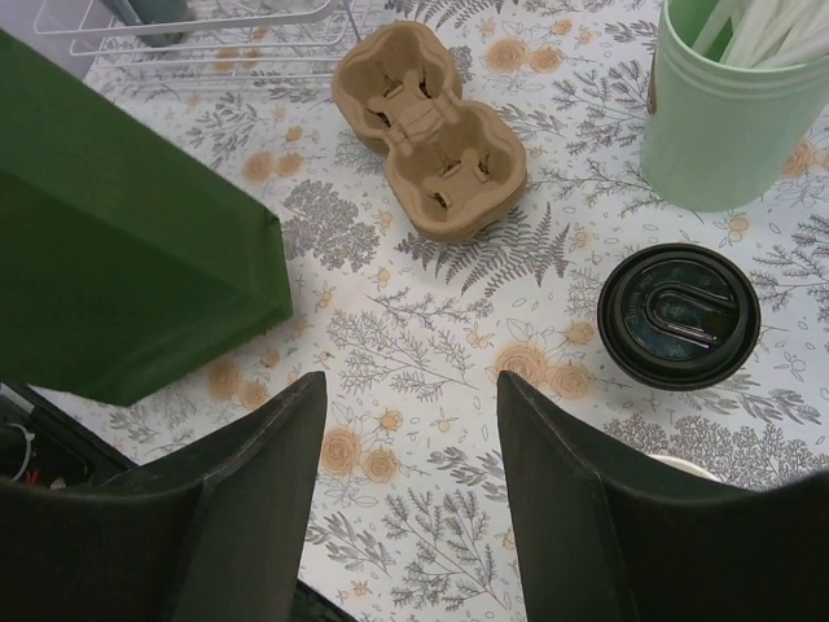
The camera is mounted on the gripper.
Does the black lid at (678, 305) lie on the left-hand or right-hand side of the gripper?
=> right
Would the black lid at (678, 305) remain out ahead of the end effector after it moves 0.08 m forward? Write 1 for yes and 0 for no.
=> 1
